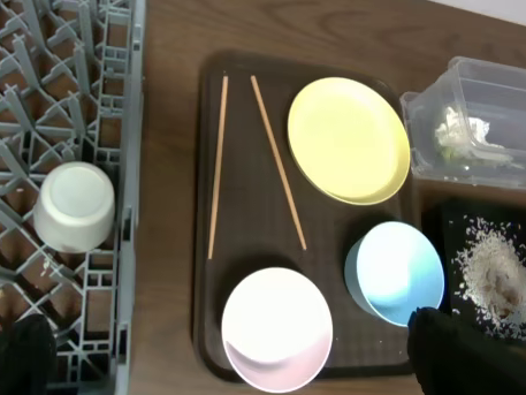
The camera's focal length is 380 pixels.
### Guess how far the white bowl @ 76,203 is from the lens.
30.4 cm

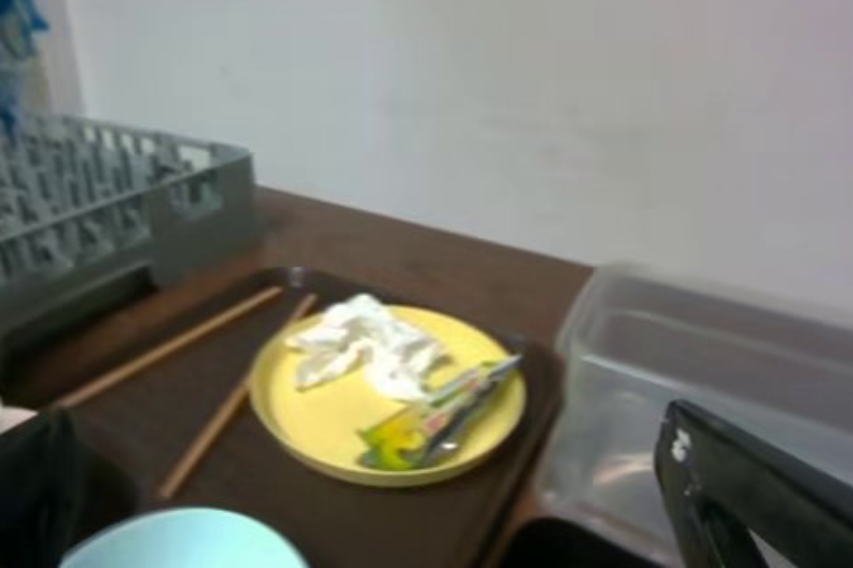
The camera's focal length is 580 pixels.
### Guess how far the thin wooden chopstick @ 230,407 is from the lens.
39.2 cm

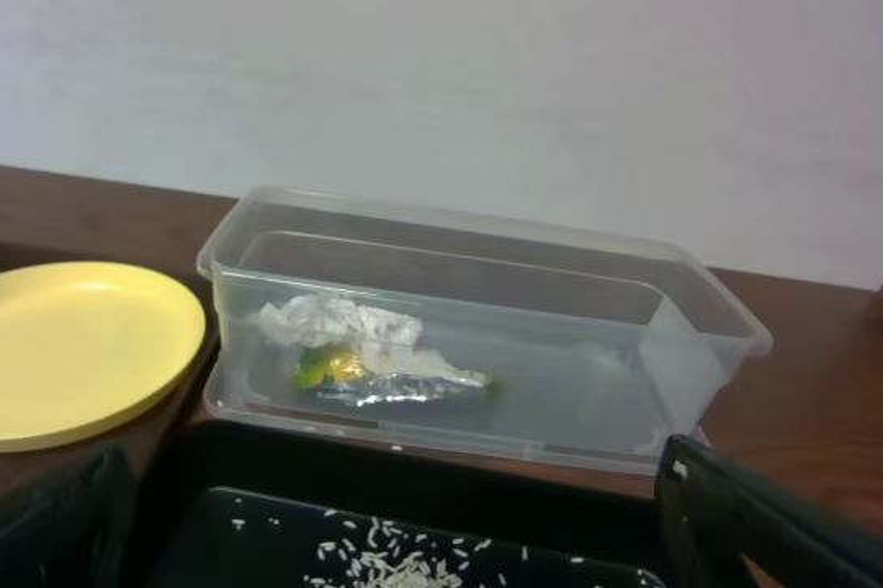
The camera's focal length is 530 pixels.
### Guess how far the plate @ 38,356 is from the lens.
34.4 cm

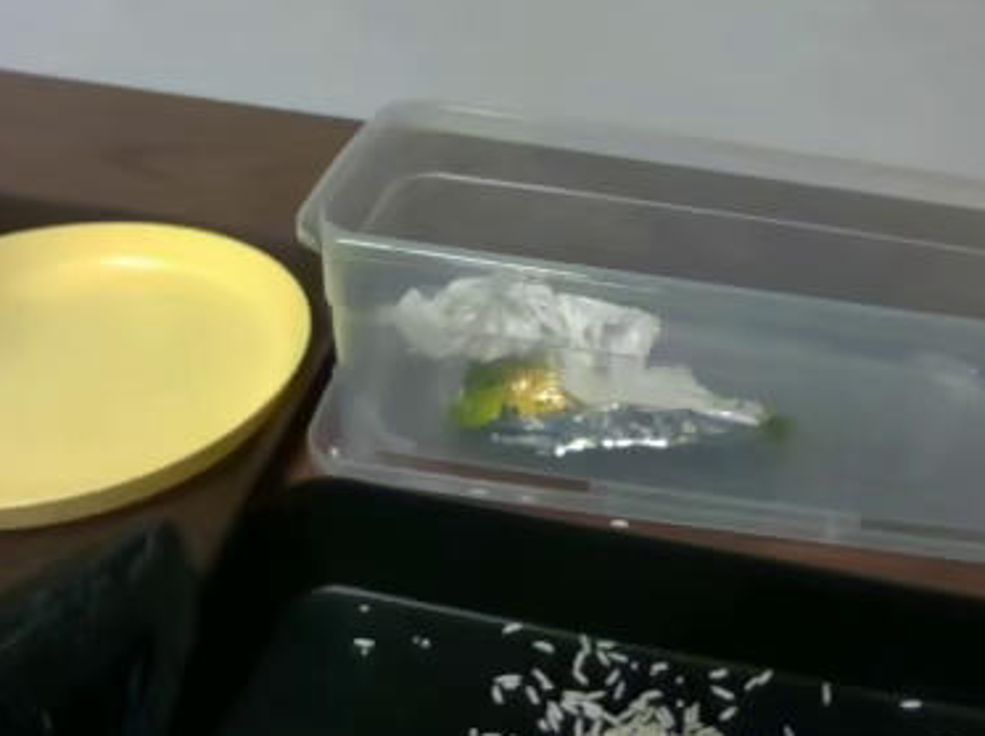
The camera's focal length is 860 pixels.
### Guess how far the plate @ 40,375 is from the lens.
34.4 cm

